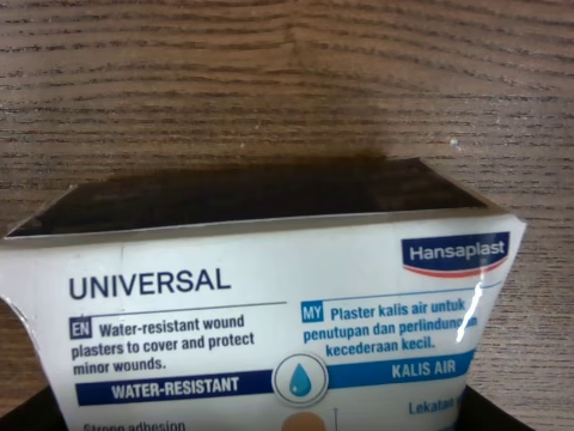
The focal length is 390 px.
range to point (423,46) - 3.5 inches
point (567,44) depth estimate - 3.6 inches
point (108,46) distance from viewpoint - 3.3 inches
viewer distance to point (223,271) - 2.1 inches
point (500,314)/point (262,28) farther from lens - point (500,314)
